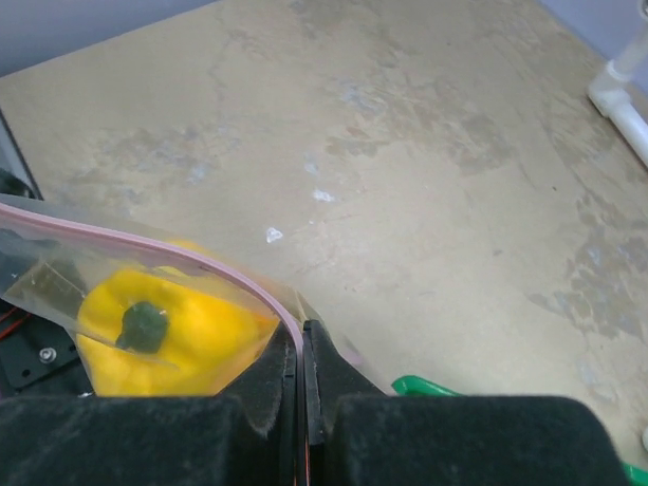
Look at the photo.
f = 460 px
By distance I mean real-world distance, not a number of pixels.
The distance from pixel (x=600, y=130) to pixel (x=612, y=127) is 0.7in.
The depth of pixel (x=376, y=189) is 19.7in.
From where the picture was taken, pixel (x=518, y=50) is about 24.6in away.
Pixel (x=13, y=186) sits 12.7in from the camera.
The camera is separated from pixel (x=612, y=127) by 22.8in.
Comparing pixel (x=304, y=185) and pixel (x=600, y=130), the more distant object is pixel (x=600, y=130).
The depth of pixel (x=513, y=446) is 1.3in.
